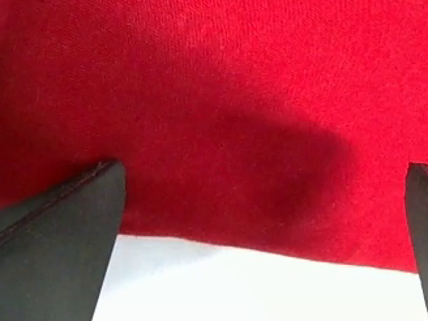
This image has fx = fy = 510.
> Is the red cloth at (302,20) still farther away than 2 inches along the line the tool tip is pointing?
no
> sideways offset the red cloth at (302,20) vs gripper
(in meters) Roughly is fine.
0.01 meters right
